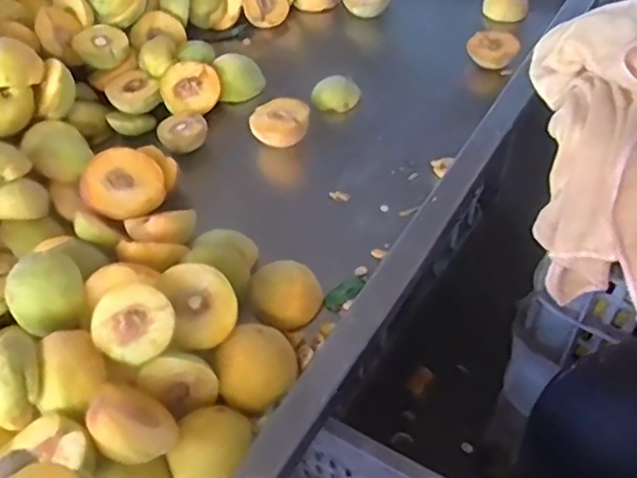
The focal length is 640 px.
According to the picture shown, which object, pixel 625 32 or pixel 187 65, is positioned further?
pixel 187 65

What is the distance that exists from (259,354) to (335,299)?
0.289 ft

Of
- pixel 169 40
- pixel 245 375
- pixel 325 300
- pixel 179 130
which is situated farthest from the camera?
pixel 169 40

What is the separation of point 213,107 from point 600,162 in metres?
0.420

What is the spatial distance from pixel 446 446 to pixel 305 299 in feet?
1.720

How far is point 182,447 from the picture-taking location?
42.5cm

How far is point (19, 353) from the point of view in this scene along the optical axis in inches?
16.87

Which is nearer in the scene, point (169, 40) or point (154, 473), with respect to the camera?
point (154, 473)

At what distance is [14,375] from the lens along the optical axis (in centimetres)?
41.4

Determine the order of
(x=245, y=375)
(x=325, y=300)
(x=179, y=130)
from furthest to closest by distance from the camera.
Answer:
(x=179, y=130) → (x=325, y=300) → (x=245, y=375)

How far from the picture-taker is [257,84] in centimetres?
73.5

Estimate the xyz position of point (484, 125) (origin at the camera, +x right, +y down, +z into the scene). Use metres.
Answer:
(0.156, -0.106, 0.599)

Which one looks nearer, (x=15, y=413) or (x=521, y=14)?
(x=15, y=413)

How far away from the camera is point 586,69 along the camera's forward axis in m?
0.454

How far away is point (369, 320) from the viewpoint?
1.513ft

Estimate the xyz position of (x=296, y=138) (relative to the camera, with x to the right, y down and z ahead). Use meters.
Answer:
(-0.022, -0.103, 0.647)

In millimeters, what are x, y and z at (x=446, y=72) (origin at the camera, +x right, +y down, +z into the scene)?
(148, -192, 736)

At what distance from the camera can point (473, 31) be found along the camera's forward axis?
2.463 ft

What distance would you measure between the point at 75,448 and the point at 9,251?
227mm

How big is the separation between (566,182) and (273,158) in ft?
1.086

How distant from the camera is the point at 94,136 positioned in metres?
0.688

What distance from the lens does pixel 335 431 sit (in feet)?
1.897

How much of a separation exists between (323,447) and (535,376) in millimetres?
227
